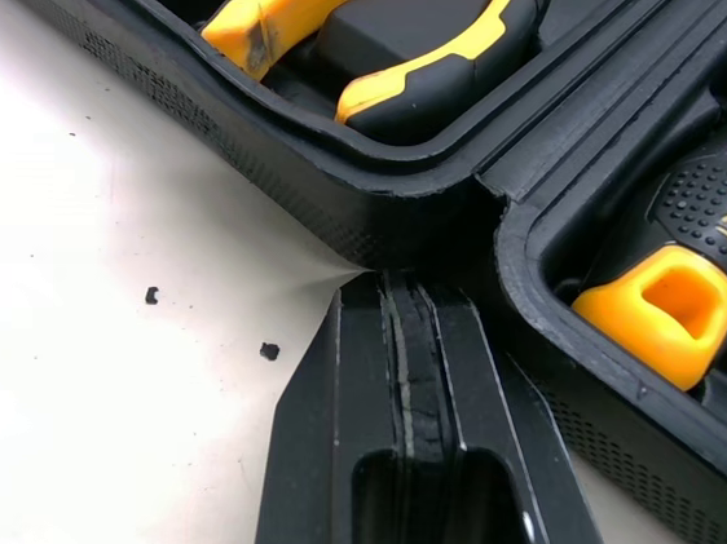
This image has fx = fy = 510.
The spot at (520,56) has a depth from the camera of 10.3 cm.
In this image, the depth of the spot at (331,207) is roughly 8.6 cm.
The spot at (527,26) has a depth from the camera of 10.2 cm.
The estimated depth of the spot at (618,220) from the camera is 8.5 cm.
